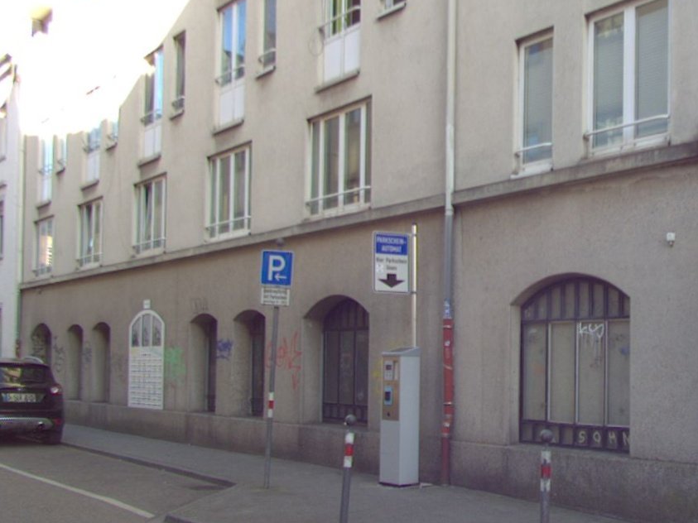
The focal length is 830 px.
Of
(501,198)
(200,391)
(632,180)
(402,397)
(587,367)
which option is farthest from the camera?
(200,391)

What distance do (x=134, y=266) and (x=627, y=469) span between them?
41.4 feet

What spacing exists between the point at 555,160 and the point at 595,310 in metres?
1.68

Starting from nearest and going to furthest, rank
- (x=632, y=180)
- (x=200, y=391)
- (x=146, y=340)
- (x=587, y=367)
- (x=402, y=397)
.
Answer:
(x=632, y=180), (x=587, y=367), (x=402, y=397), (x=200, y=391), (x=146, y=340)

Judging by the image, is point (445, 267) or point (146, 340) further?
point (146, 340)

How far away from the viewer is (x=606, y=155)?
8.42 meters

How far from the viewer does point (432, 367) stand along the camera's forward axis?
34.1 feet

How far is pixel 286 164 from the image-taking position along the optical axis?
13687 mm

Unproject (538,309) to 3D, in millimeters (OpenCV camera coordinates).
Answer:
(2170, 531, 9254)

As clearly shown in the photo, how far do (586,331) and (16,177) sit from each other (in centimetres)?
2091

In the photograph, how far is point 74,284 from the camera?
21.4 m

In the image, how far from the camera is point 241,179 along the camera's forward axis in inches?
615

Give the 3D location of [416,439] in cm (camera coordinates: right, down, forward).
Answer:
(81, 209, 988)

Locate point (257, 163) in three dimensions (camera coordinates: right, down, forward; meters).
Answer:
(-1.45, -1.56, 14.42)

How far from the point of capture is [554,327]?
9.09m

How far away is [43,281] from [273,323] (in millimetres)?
11339

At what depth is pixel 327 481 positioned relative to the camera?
36.1 ft

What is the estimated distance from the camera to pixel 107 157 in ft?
66.3

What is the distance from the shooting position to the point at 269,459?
13.4 m

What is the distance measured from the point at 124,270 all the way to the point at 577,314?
1215 cm

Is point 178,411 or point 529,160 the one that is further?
point 178,411

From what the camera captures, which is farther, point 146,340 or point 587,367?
point 146,340

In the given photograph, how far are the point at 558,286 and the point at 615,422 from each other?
5.31 ft
